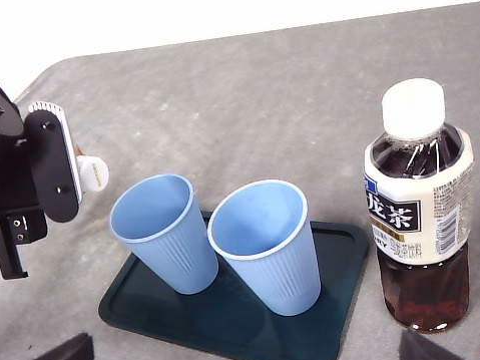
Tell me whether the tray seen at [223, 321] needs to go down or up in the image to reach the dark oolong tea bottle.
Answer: Up
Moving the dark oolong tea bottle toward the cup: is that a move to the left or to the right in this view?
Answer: Left
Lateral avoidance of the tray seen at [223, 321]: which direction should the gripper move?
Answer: Right
